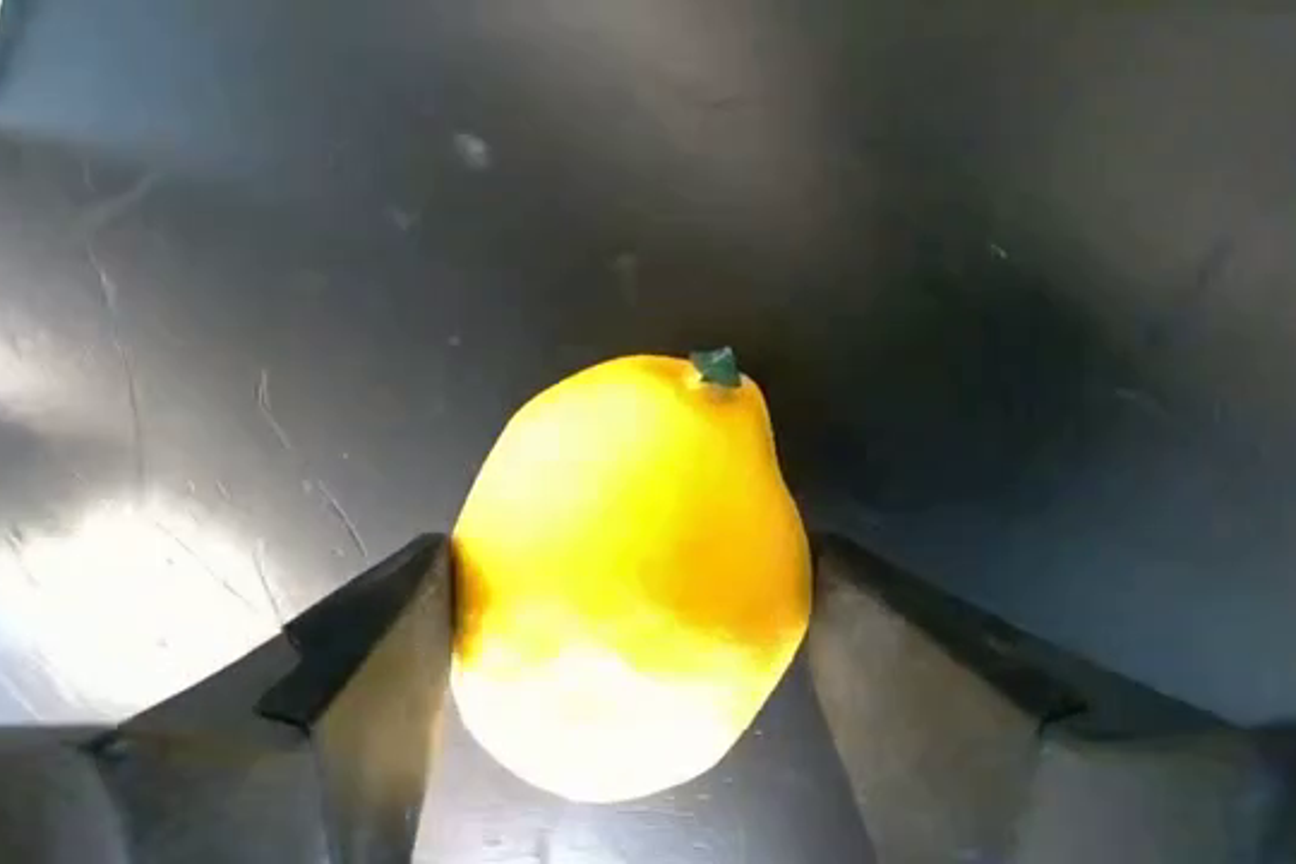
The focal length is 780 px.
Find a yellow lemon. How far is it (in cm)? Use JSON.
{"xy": [632, 548], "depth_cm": 8.9}
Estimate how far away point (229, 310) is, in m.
0.15
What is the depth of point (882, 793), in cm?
8.3
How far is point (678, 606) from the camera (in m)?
0.09
